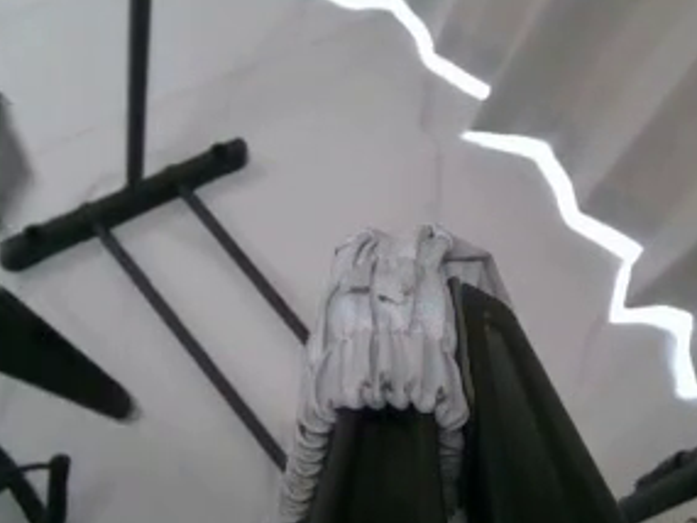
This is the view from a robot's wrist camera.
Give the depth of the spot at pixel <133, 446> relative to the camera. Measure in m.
It's 1.008m away.
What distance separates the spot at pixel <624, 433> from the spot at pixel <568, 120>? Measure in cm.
About 52.8cm, straight-line.
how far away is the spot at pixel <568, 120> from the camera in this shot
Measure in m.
The camera is 1.346m from the spot at pixel <568, 120>.
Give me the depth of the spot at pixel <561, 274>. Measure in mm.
The spot at pixel <561, 274> sits about 1339mm away.
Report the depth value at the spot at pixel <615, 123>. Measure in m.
Maybe 1.269m.
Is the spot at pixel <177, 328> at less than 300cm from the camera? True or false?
True
